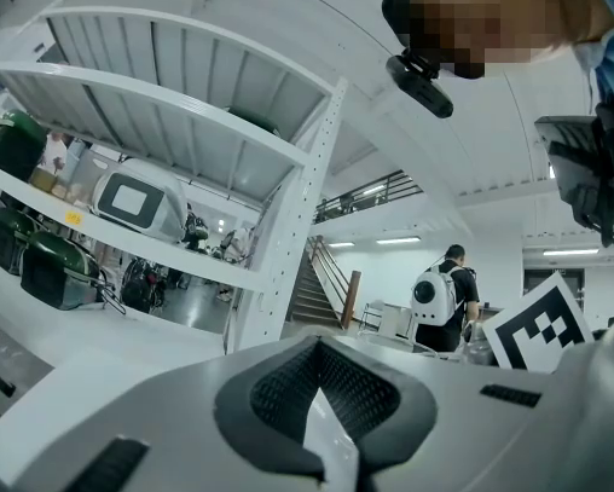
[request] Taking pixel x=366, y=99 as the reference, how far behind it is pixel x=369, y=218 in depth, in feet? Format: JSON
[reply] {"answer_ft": 8.2}
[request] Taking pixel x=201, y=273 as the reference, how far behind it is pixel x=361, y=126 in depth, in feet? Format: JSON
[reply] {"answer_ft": 3.7}
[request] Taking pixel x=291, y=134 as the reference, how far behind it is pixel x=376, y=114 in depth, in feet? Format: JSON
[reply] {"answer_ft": 1.4}
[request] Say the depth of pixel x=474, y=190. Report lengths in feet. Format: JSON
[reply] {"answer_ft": 6.6}
